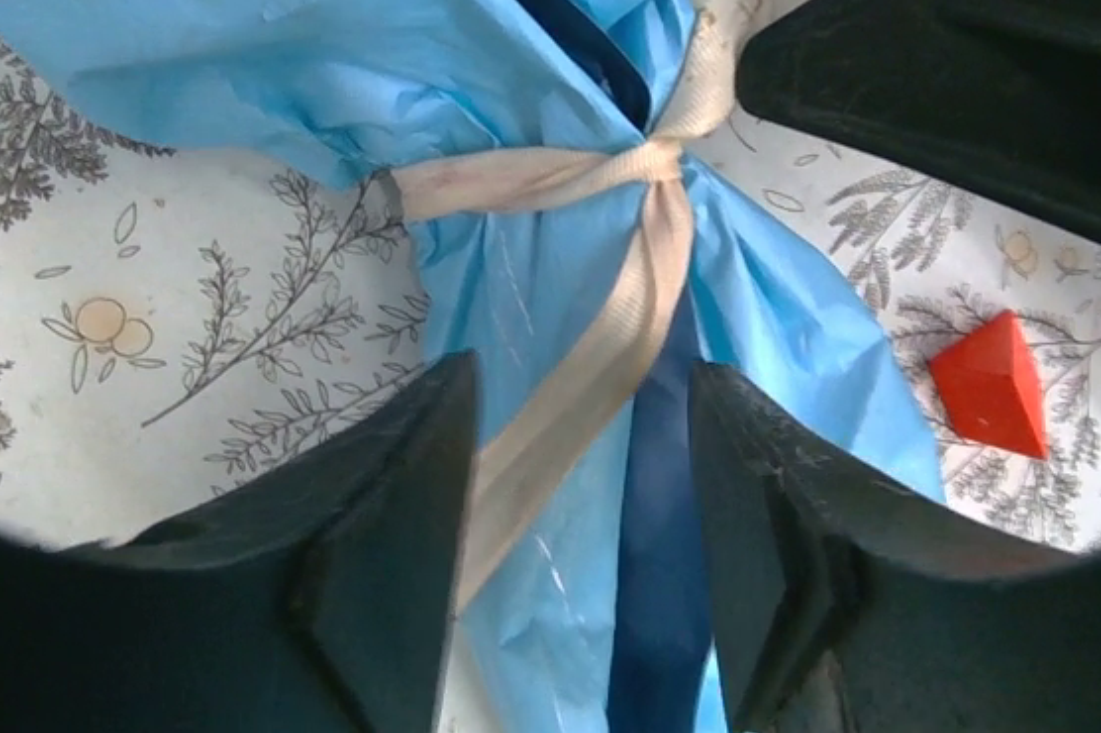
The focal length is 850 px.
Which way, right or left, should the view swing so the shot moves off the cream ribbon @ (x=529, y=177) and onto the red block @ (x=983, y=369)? right
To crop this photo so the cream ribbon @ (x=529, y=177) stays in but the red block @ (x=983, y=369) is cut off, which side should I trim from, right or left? right
